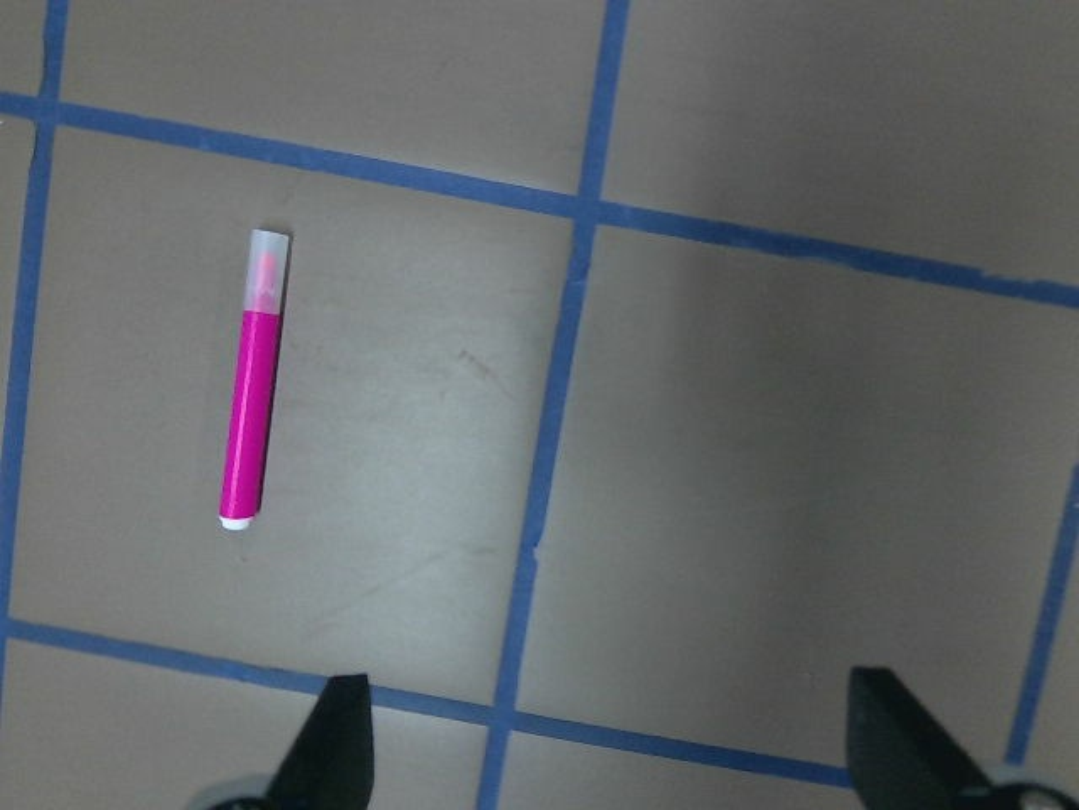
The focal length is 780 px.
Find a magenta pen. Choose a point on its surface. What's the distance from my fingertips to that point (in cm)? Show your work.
Where the fingertips would meet: pixel (604, 688), depth ~ 16.0 cm
Magenta pen: pixel (260, 333), depth ~ 34.3 cm
Ahead = object depth - fingertip depth = 34.3 - 16.0 = 18.3 cm
Right of the fingertips ~ -13.7 cm
Down from the fingertips ~ -9.0 cm
Total distance = sqrt(ahead**2 + right**2 + down**2) = sqrt(18.3**2 + (-13.7)**2 + (-9.0)**2) = 24.6 cm
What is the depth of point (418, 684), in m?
0.371
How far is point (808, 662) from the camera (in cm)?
36.7
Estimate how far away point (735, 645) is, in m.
0.367
